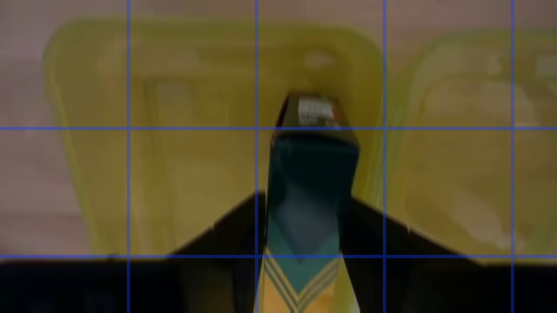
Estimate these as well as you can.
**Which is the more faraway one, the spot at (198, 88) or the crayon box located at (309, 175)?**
The spot at (198, 88) is the more distant one.

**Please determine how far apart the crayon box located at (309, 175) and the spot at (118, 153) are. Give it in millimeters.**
~137 mm

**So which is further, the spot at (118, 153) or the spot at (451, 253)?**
The spot at (118, 153), I'd say.

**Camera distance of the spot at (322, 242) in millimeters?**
I'd estimate 92 mm.

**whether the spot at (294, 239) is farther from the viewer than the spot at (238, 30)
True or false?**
false

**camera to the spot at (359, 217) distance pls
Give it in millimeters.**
I'd say 83 mm.

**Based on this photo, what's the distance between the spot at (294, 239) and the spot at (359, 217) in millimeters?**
About 23 mm apart.

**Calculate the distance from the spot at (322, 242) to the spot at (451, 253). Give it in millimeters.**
39 mm

